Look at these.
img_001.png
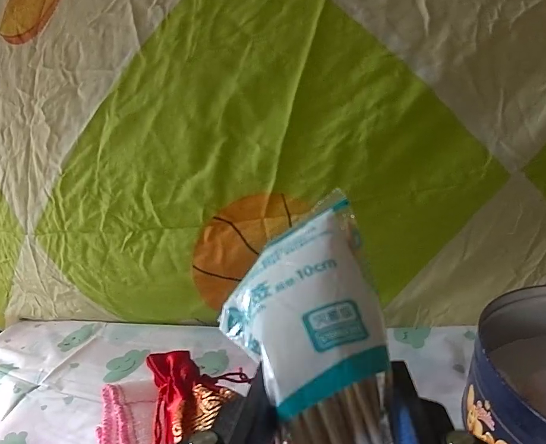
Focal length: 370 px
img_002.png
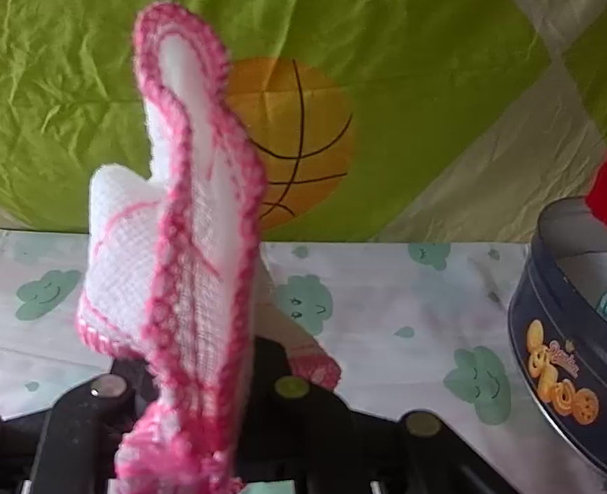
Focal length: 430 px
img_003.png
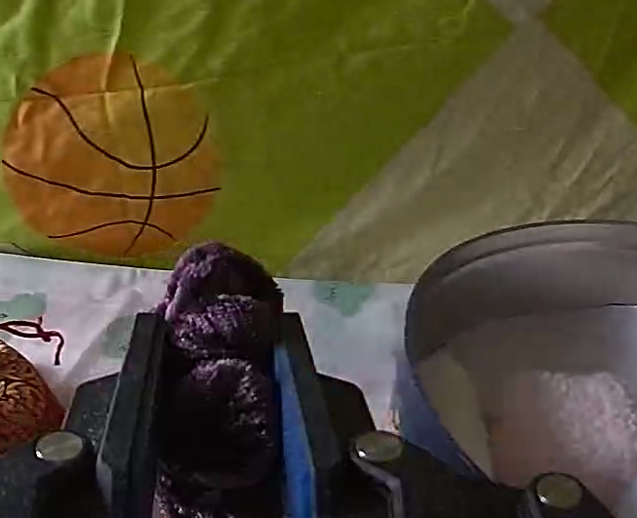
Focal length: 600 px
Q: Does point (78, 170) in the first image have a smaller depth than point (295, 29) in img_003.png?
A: No
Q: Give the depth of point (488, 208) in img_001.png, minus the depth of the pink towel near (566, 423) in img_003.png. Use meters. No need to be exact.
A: 0.09 metres
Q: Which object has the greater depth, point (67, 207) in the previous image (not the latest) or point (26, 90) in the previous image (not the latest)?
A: Point (67, 207) in the previous image (not the latest)
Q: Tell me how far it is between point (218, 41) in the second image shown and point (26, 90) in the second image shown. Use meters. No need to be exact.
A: About 0.25 metres
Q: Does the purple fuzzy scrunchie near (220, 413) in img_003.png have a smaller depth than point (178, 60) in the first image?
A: Yes
